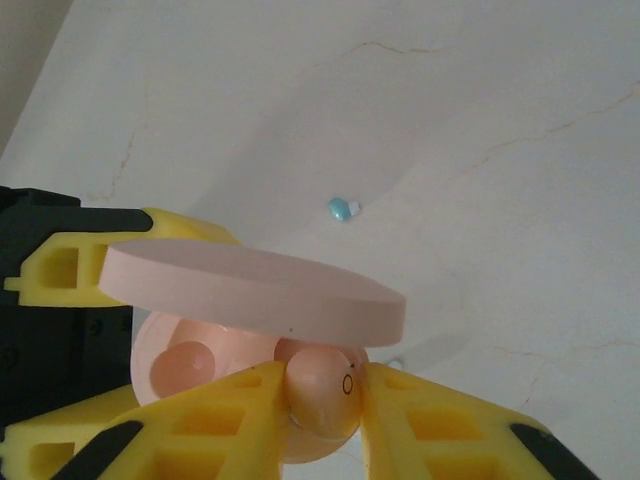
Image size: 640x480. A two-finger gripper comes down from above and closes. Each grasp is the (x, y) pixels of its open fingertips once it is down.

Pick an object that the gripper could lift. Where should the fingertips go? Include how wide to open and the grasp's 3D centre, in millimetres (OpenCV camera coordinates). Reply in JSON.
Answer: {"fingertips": [[338, 231], [347, 189]], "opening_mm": 38, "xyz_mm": [22, -27, 353]}

